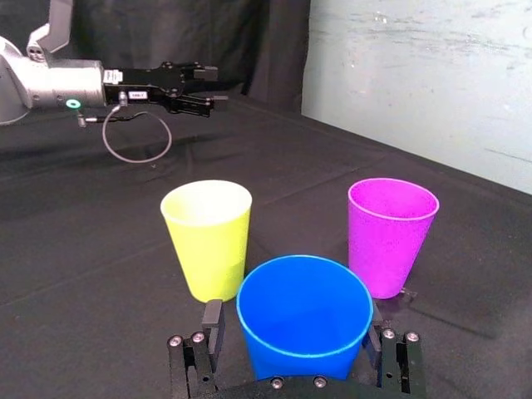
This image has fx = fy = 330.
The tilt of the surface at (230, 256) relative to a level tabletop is 82°.
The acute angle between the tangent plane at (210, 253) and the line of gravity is 9°.
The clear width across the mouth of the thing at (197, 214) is 6.0 cm.
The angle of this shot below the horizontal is 30°.
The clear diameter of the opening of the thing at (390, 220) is 6.3 cm.
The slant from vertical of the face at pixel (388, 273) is 7°.
